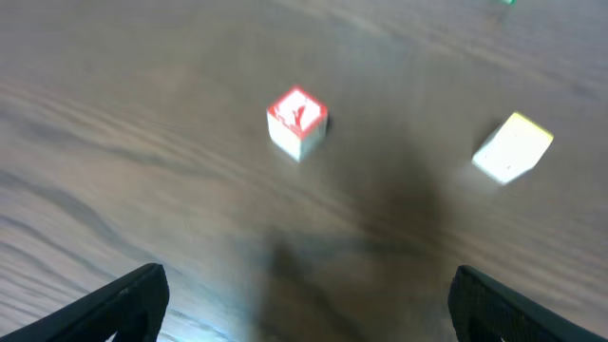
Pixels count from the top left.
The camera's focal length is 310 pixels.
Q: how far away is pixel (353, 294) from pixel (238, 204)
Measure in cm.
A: About 9.3 cm.
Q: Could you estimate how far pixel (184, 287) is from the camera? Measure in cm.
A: About 18.5 cm.
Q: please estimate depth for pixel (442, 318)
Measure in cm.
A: About 18.4 cm.
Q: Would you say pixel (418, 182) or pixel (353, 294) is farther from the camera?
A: Pixel (418, 182).
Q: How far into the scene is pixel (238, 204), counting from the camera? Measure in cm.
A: About 20.8 cm.
